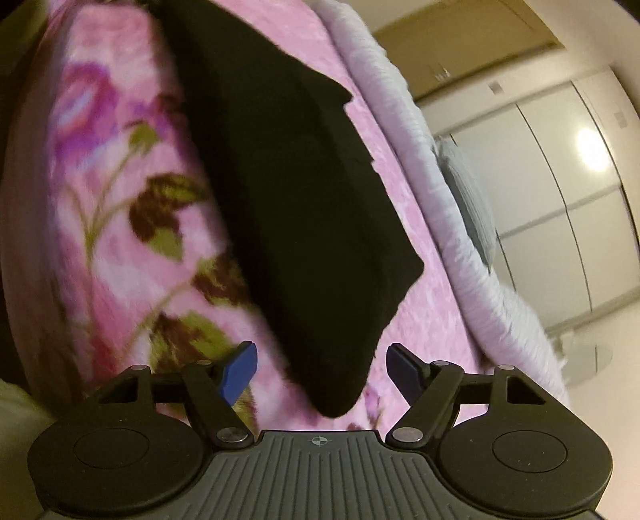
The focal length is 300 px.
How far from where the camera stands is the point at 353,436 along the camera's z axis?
0.059m

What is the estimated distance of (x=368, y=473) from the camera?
4.7 cm

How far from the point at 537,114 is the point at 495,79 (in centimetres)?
42.0

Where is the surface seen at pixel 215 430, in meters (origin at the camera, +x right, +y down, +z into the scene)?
(-0.024, 0.034, 0.059)

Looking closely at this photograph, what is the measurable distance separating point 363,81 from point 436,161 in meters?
0.362

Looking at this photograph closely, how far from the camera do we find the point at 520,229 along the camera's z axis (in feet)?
5.739

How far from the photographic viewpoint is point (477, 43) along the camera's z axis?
4.128 ft

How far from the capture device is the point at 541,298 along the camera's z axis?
5.670 feet

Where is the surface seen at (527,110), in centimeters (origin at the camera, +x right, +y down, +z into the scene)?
(143.0, -116.5, 148.7)

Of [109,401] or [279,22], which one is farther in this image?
[279,22]

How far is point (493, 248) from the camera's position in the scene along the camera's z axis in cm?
84.8

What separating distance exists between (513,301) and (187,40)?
1118 mm

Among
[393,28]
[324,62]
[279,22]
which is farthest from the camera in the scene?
[393,28]

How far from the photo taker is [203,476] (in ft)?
0.144

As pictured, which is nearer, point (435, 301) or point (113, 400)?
point (113, 400)

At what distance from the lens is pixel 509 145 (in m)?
1.647

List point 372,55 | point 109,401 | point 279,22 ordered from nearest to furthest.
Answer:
point 109,401
point 279,22
point 372,55

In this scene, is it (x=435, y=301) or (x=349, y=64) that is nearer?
(x=435, y=301)

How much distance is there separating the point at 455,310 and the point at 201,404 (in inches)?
29.02

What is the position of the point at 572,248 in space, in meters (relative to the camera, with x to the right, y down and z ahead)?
(1.752, -0.205, 1.555)

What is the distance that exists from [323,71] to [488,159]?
5.464 ft

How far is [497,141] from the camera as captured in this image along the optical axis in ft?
5.512

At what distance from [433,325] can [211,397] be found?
49.1 centimetres
